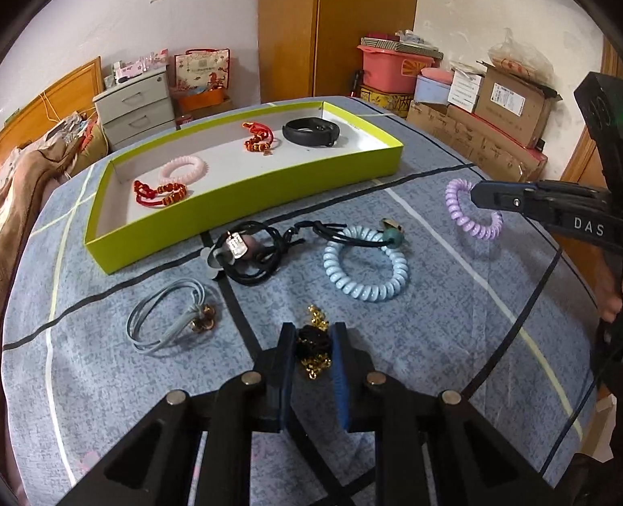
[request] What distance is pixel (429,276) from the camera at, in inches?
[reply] 6.0
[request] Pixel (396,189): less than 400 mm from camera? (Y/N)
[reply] Y
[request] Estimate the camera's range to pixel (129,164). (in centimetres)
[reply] 21.3
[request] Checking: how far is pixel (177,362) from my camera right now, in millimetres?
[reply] 108
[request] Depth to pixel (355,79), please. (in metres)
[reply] 0.925
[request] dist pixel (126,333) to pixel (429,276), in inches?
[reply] 7.8
